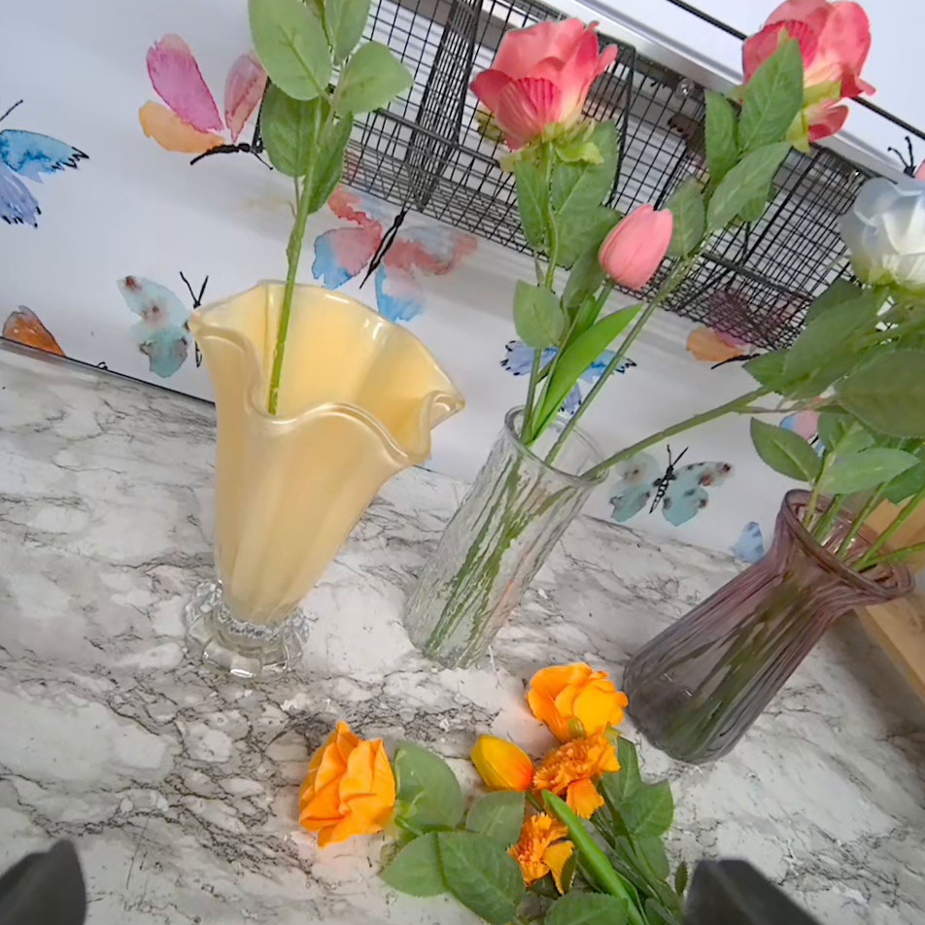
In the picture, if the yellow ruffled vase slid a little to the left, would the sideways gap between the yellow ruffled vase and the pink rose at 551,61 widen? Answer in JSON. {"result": "yes"}
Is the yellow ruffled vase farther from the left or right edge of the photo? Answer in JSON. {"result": "right"}
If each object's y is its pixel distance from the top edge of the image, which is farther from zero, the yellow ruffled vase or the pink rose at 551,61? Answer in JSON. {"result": "the yellow ruffled vase"}
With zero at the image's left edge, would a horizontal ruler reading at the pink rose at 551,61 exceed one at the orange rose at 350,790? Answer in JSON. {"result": "yes"}
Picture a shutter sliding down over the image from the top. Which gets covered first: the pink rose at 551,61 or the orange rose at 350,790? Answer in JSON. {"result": "the pink rose"}
